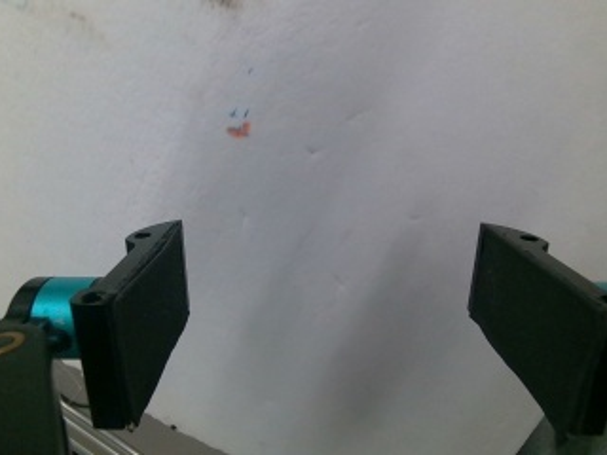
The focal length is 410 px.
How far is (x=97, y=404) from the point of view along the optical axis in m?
0.069

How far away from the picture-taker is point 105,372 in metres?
0.068

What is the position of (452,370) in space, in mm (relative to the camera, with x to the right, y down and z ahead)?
(55, 53, 154)

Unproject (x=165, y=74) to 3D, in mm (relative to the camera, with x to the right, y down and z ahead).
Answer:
(-54, -59, 158)

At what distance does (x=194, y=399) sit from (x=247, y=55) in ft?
0.473

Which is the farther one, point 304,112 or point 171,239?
point 304,112

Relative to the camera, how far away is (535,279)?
0.268ft

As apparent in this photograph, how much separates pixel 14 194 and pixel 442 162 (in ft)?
0.600

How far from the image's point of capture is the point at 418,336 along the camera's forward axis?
155mm

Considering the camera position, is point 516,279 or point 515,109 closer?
point 516,279

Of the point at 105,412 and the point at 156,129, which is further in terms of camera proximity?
the point at 156,129

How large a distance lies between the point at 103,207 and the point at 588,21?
187 mm

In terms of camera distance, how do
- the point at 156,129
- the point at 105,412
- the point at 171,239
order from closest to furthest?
1. the point at 105,412
2. the point at 171,239
3. the point at 156,129

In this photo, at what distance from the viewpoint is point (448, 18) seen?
13.6cm

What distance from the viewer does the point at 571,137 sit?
13.4cm

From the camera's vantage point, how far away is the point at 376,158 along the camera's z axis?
147 mm

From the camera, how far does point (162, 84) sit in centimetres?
15.9

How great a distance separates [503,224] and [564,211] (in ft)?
0.062

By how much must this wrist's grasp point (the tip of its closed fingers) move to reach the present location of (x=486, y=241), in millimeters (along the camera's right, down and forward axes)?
(38, -4, -15)

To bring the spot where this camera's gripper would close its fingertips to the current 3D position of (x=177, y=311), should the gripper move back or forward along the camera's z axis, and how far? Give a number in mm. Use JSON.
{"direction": "back", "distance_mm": 18}

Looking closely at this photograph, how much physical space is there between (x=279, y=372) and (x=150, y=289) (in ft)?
0.331

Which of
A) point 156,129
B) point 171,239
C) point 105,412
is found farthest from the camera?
point 156,129

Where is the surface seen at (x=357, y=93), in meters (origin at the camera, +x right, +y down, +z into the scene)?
(0.019, -0.047, 0.145)

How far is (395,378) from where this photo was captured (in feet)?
0.521

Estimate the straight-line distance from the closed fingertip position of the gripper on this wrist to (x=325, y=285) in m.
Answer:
0.047

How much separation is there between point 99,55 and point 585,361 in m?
0.183

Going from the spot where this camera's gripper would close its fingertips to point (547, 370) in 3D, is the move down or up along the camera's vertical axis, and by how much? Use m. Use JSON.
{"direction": "down", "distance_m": 0.019}
